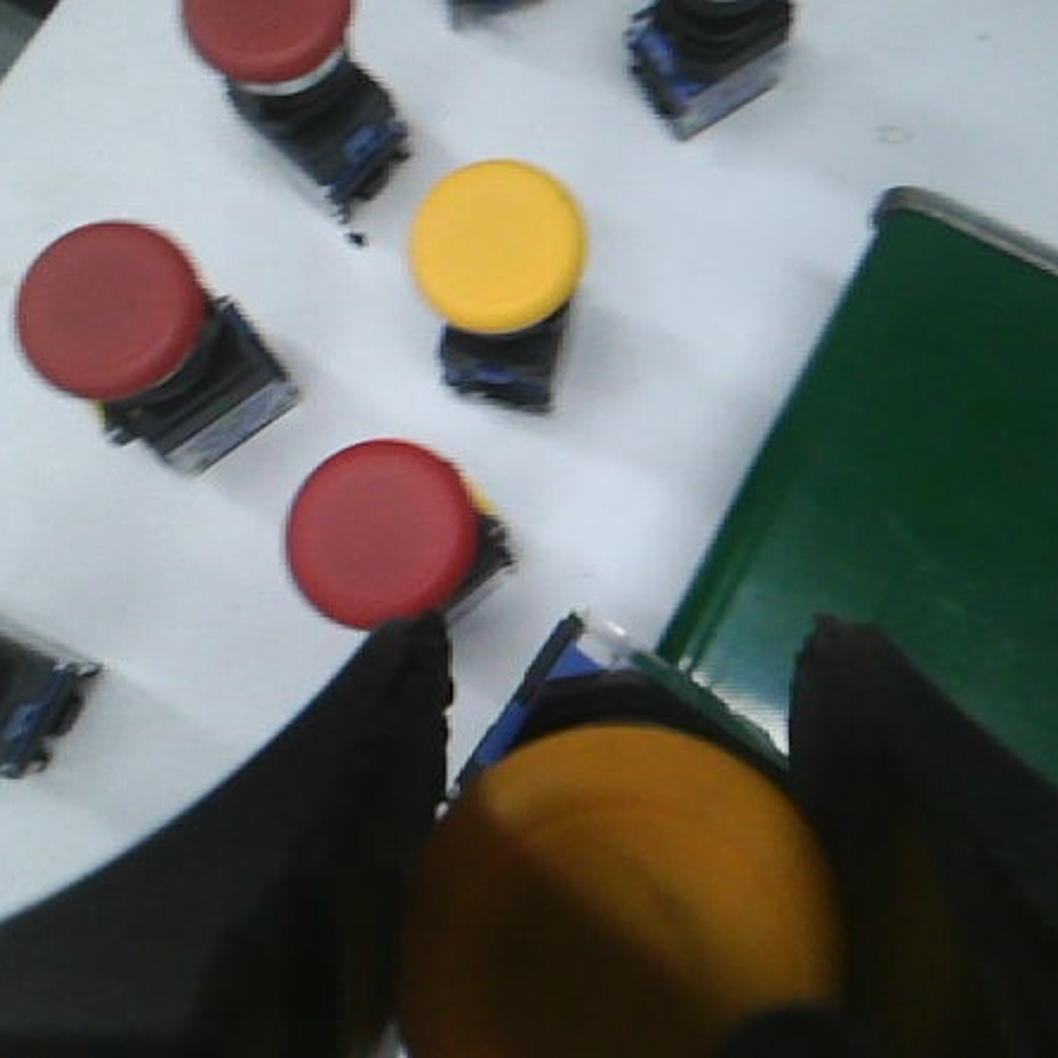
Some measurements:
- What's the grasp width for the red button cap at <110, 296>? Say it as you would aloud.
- four centimetres
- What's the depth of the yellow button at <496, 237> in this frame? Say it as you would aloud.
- twenty-five centimetres
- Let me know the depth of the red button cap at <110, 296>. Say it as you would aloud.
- twenty-four centimetres
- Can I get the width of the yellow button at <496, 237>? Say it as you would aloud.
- four centimetres
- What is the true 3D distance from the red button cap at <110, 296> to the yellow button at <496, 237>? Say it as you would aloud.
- eight centimetres
